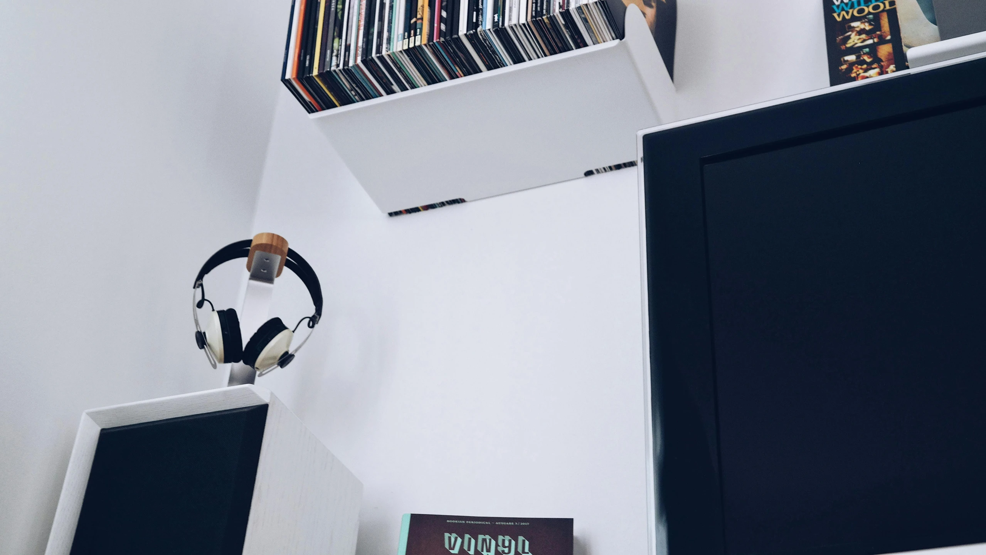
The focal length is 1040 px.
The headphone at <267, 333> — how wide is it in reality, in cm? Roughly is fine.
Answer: 18 cm
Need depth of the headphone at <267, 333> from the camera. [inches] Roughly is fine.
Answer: 55 in
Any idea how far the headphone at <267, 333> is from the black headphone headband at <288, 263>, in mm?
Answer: 159 mm
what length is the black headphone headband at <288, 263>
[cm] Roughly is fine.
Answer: 17 cm
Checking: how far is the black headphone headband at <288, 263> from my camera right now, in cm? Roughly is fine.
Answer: 153 cm
